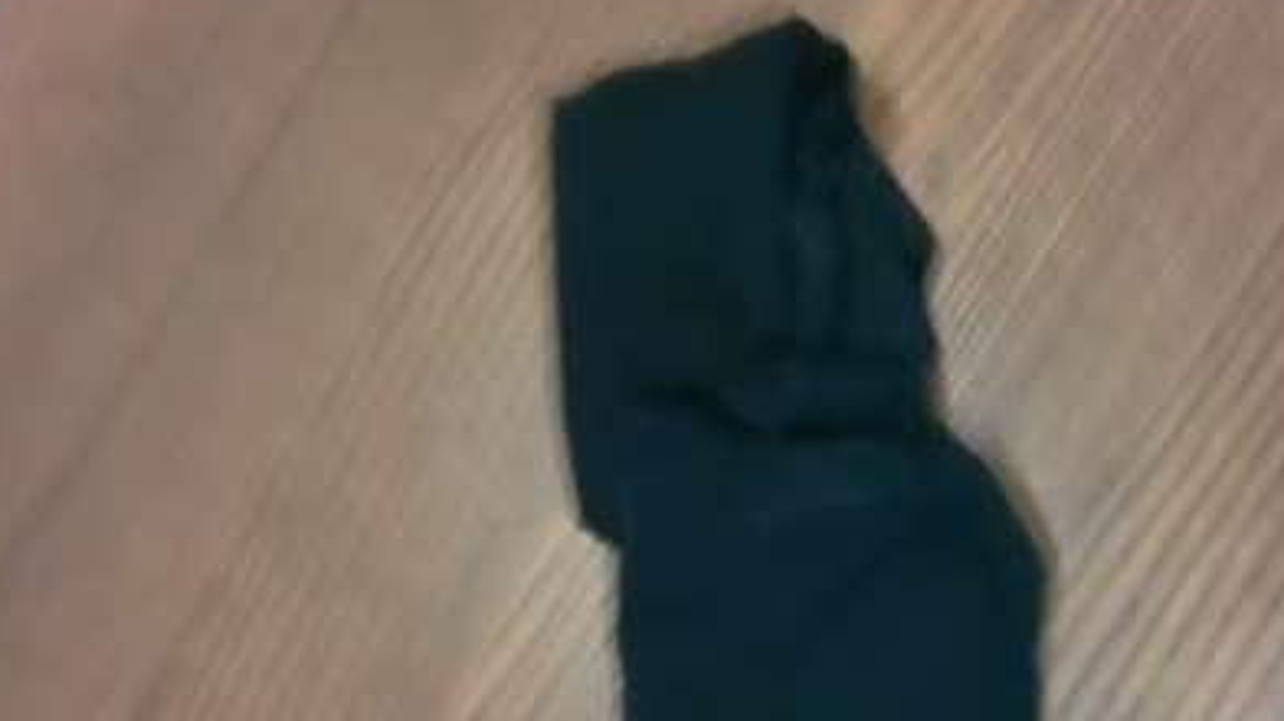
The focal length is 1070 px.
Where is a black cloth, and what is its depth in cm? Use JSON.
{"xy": [800, 512], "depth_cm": 38.9}
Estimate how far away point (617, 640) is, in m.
0.40
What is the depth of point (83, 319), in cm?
46.1
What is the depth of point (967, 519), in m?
0.38
